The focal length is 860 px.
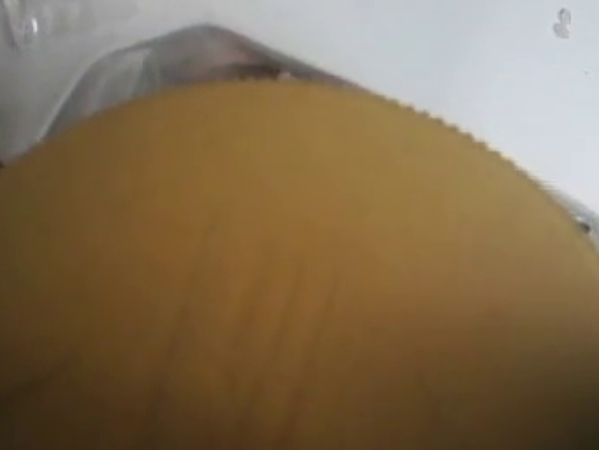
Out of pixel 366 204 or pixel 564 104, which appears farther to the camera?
pixel 564 104

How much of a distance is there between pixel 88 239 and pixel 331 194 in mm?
27

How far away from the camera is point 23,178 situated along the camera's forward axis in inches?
3.80

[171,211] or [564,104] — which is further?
[564,104]

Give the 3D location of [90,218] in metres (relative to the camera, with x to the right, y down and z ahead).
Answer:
(-0.023, -0.001, 0.094)

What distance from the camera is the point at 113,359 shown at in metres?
0.091

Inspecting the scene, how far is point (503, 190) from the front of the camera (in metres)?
0.097

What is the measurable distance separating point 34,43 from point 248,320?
18.2 centimetres

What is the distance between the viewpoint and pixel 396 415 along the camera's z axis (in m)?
0.092

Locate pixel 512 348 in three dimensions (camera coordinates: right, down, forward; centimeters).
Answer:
(2.3, 1.3, 9.4)

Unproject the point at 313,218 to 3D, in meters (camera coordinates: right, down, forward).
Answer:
(0.002, -0.001, 0.094)

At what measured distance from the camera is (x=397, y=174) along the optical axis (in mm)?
95

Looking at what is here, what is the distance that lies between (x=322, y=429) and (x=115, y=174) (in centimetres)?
3.5

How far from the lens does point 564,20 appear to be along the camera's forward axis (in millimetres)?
250

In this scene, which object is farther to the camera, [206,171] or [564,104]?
[564,104]

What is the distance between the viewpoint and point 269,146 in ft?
0.311

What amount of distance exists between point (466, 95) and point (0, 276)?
0.183 metres

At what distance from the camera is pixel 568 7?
250 millimetres

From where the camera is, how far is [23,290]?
93 mm
